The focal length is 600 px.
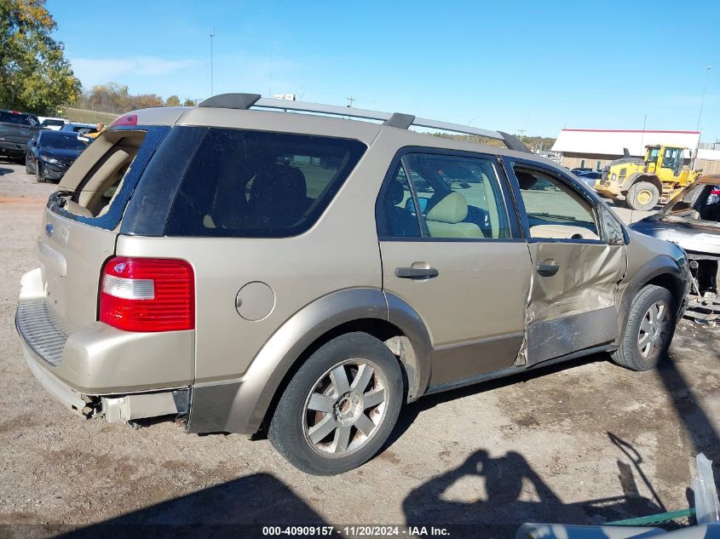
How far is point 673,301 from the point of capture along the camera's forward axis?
17.0ft

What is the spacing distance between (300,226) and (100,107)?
81647mm

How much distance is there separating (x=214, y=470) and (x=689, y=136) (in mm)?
55238

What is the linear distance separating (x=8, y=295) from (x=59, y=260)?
356 cm

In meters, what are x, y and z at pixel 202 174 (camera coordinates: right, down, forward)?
(-0.71, -0.42, 2.69)

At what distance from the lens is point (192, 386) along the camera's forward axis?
8.78ft

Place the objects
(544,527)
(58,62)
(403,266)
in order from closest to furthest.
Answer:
(544,527) → (403,266) → (58,62)

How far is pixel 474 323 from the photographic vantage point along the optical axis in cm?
363

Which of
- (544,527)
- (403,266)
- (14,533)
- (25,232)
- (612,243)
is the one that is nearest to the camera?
(544,527)

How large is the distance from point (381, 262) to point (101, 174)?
2.03 m

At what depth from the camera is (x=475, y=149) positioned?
3.82 metres

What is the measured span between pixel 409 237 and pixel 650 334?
285 centimetres

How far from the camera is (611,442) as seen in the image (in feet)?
12.6

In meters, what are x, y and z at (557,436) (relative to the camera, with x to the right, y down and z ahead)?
(1.27, 1.08, 3.86)

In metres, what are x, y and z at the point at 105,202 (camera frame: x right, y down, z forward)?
(-1.68, -0.44, 3.96)

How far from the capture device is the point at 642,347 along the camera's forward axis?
16.4ft

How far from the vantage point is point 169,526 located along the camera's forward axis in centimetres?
273

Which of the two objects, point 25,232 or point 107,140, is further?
point 25,232

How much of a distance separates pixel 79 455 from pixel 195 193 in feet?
5.48

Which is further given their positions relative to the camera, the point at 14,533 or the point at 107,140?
the point at 107,140

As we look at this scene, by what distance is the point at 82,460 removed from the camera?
321 cm

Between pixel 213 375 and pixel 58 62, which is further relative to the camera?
pixel 58 62

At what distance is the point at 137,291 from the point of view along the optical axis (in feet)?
8.26
